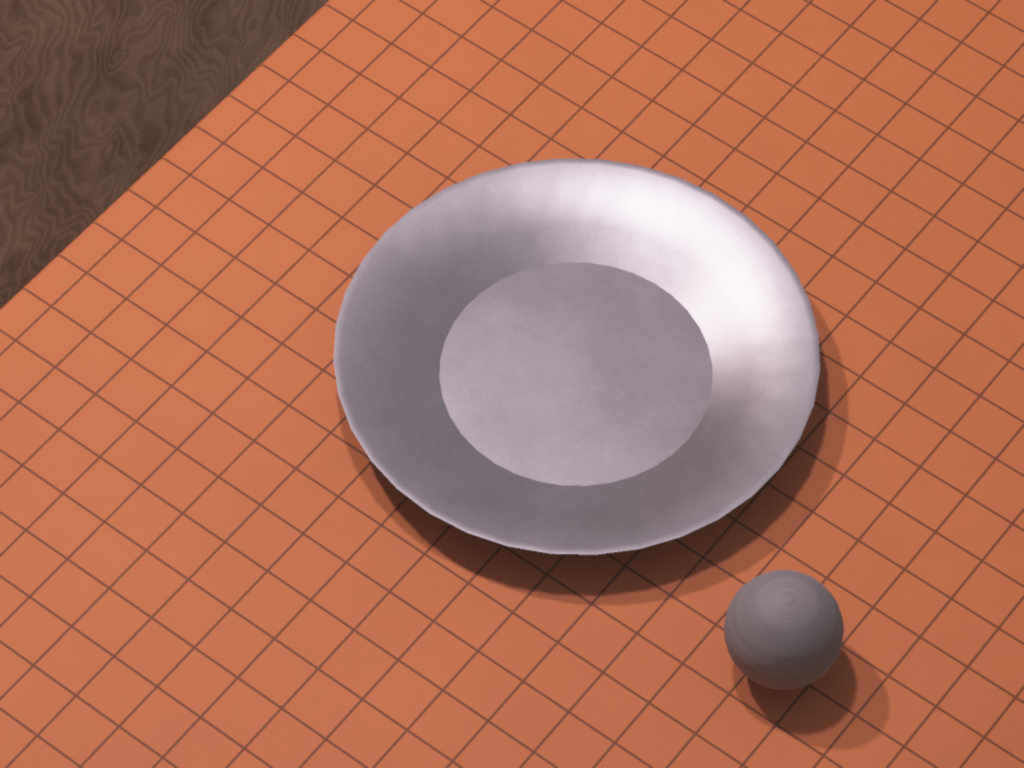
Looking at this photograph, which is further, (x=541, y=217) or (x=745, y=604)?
(x=541, y=217)

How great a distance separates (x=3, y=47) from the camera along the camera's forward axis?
1479 millimetres

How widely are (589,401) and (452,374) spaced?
0.054 metres

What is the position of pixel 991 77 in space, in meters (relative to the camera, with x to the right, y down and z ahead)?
(0.197, -0.126, 1.382)

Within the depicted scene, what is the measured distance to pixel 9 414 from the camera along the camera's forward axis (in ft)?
4.217

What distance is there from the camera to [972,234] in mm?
1335

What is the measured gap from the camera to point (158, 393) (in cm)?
129.1

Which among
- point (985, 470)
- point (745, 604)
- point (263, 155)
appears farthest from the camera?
point (263, 155)

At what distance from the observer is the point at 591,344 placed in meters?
1.299

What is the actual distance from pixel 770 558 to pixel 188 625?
0.216 metres

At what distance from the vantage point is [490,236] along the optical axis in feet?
4.333

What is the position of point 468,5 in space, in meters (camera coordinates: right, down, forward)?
(-0.018, -0.158, 1.404)

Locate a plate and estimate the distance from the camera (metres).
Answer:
[576,356], 1.296 metres

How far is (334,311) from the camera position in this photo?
131.3 centimetres

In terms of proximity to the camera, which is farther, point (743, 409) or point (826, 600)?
point (743, 409)

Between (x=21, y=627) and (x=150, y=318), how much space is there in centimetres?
14.5

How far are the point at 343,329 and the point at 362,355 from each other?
0.042ft

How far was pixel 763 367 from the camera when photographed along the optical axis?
1283 millimetres
